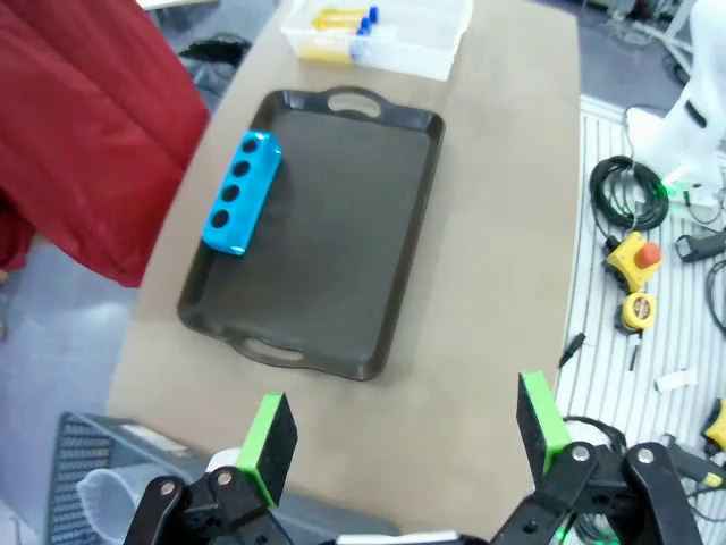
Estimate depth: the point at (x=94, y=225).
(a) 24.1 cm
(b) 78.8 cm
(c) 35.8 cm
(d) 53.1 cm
(d) 53.1 cm
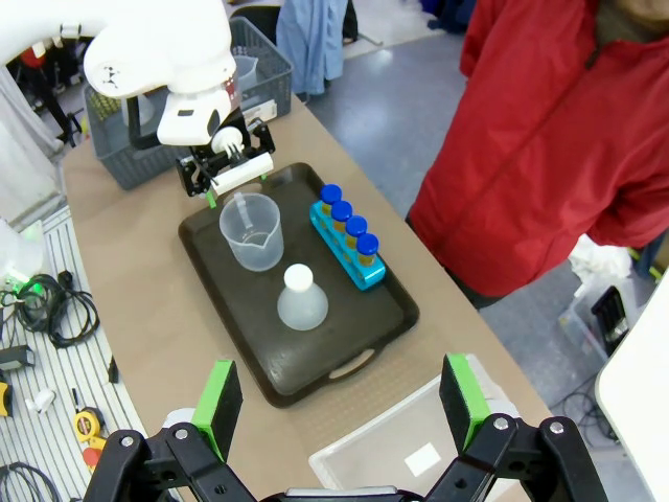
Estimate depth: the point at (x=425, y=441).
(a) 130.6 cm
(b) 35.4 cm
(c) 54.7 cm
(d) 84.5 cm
(c) 54.7 cm
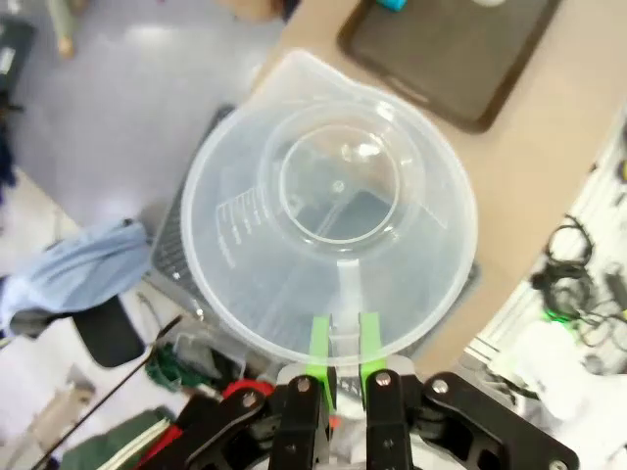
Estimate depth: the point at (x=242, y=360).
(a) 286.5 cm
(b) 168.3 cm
(b) 168.3 cm
